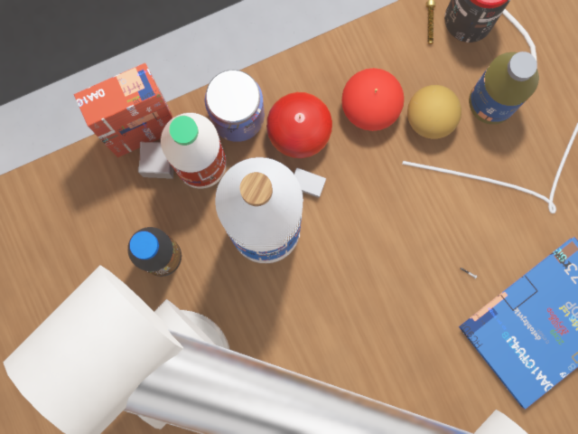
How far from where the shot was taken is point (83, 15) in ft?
5.500

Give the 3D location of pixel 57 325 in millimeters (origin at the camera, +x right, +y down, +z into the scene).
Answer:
(-169, 79, 658)

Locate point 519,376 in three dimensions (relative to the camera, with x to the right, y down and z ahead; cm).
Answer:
(28.1, 19.4, 109.7)

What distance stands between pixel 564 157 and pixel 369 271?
28.7cm

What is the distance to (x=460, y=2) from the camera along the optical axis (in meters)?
1.073

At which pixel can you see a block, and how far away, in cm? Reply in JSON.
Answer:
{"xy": [153, 161], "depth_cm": 110.9}

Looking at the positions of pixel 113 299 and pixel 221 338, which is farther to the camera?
pixel 221 338

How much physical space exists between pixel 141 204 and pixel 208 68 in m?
0.843

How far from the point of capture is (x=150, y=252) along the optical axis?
99.0 cm

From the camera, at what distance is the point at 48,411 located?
64.1 cm

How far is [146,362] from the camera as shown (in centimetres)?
66.2

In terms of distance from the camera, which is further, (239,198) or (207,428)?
(239,198)

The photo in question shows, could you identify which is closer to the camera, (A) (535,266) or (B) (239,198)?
(B) (239,198)

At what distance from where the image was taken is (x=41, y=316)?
1.122m

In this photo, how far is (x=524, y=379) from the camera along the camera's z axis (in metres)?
1.096

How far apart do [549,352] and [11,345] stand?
26.08 inches

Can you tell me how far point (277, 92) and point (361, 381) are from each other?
37.9 cm

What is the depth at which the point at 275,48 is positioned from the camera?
1933 millimetres
